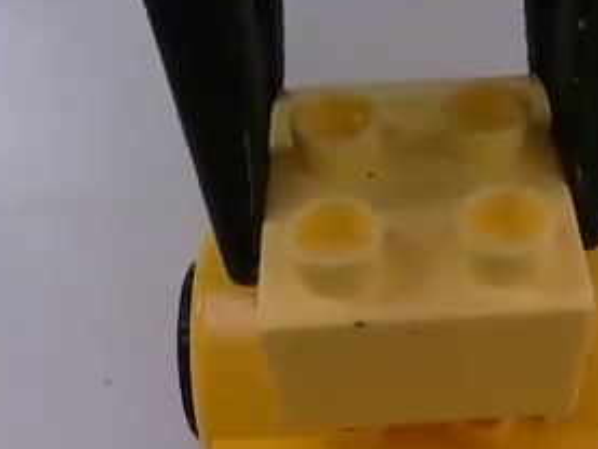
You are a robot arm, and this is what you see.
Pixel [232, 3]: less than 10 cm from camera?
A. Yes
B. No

A

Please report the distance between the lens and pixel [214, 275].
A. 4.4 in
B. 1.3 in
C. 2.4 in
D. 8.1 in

A

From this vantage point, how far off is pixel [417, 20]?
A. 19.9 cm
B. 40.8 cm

A

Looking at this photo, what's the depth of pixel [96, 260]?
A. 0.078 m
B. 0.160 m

B

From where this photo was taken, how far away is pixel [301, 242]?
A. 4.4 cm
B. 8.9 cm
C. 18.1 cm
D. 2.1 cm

B

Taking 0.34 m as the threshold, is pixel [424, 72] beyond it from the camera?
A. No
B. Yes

A

